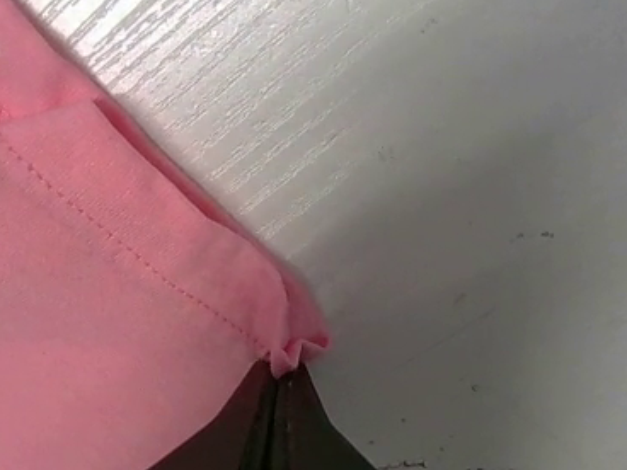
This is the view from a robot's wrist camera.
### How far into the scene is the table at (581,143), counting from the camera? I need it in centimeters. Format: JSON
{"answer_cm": 13.1}

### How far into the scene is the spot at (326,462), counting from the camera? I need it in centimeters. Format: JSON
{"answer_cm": 8.7}

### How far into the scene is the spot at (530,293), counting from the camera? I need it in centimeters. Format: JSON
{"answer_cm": 14.0}

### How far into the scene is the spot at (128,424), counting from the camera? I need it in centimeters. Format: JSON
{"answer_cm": 15.1}

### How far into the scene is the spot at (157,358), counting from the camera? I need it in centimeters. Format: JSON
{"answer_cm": 14.5}

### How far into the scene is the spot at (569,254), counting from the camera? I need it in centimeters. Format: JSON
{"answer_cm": 13.8}

